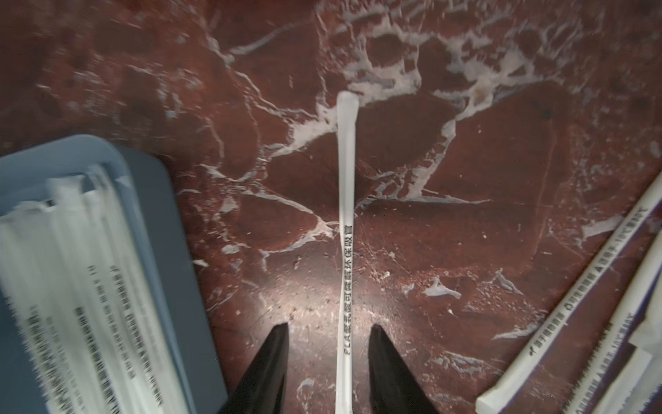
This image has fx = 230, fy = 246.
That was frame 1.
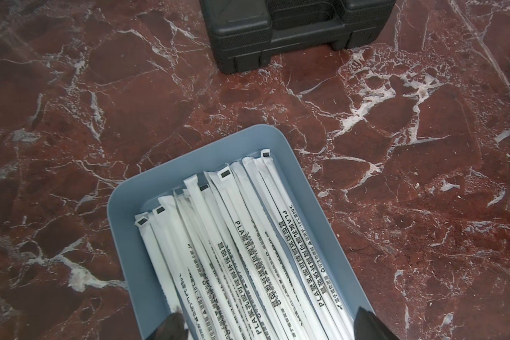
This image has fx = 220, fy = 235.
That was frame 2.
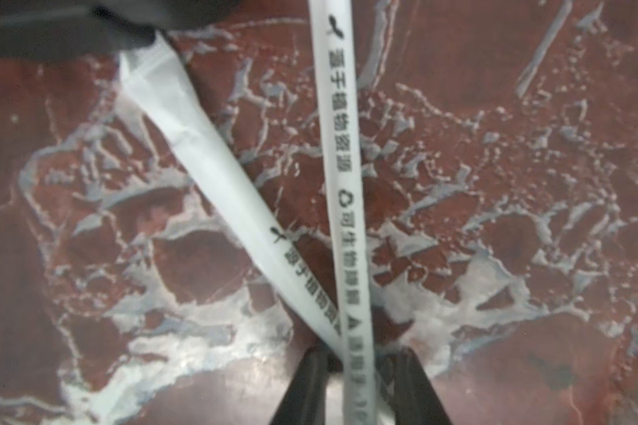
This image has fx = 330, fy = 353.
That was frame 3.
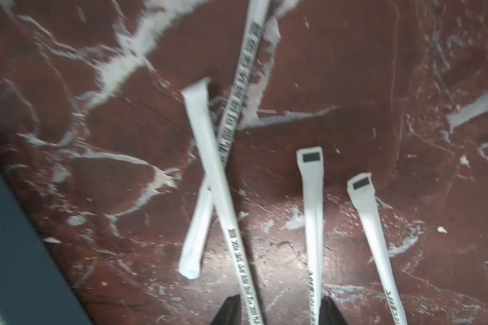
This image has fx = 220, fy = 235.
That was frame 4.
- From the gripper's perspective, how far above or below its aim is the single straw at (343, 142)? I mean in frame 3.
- The single straw at (343, 142) is 6 cm up.
